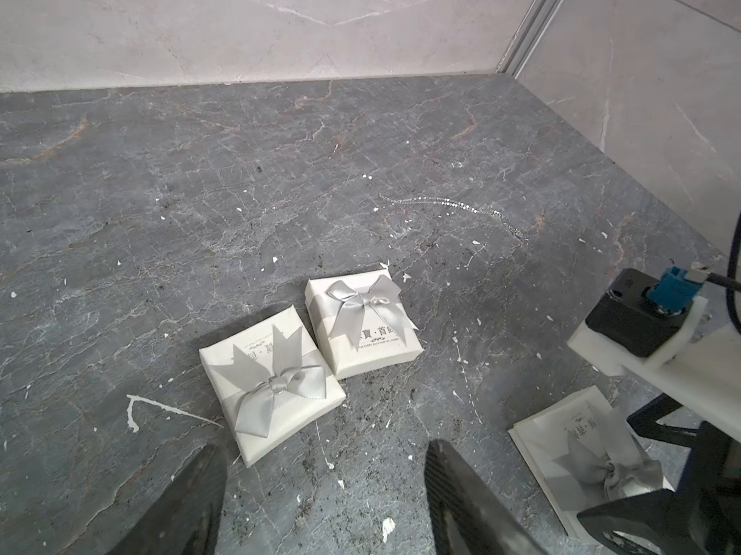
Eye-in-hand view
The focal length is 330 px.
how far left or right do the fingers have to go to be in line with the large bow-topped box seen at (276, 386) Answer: Approximately 3.2 cm to the left.
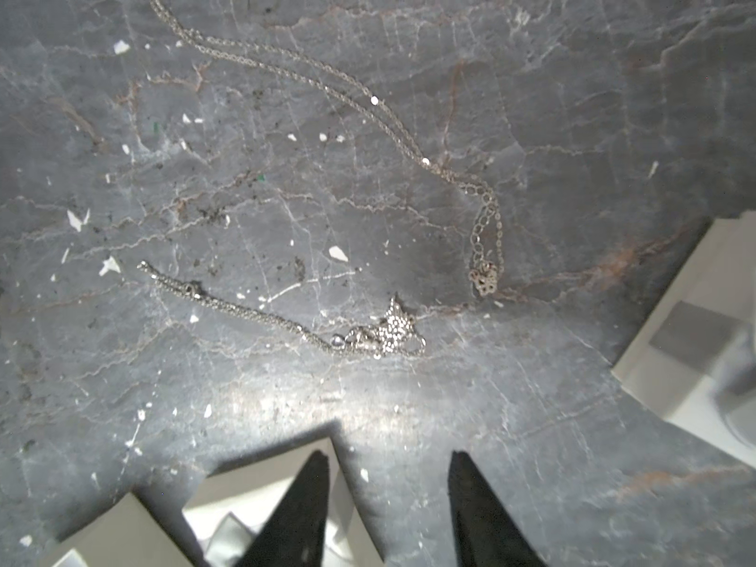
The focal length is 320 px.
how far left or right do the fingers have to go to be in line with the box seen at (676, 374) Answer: Approximately 10.1 cm to the right.
